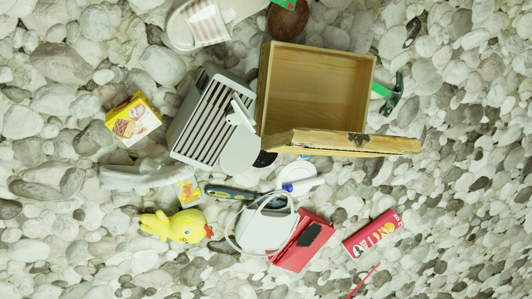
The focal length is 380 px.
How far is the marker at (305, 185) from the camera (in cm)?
117.9
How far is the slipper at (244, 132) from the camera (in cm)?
101.4
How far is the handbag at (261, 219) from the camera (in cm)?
115.8
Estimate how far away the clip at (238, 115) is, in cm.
88.7
